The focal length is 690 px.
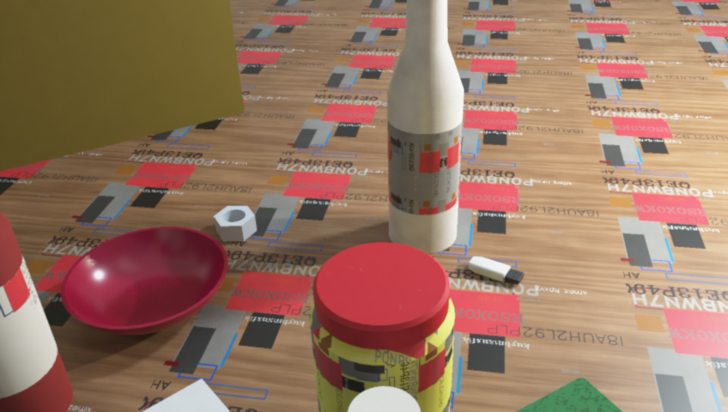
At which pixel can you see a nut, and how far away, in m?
(235, 223), 0.612 m

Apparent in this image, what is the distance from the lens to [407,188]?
563mm

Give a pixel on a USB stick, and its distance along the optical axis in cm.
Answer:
[494,270], 55.8 cm

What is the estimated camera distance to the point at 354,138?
777 millimetres

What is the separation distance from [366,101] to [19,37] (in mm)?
387

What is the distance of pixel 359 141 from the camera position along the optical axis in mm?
771

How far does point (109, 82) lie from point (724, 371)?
639mm

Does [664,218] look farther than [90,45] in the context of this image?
No

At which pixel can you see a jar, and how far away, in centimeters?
(382, 326), 30.7 centimeters

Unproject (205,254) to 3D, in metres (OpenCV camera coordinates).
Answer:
(-0.131, 0.040, 0.571)

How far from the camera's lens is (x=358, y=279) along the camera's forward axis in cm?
33.5

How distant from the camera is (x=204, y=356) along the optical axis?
0.500m

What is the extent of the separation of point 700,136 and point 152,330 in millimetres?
604

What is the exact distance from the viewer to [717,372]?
473 mm

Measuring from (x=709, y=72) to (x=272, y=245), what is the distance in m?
0.638

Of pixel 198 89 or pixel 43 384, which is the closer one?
pixel 43 384

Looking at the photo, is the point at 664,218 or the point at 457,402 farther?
the point at 664,218

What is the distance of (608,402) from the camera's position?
0.413 m

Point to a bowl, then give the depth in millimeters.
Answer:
(145, 280), 570 millimeters

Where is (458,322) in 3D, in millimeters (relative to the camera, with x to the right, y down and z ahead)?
(71, 88, 522)

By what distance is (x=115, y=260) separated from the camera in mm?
571
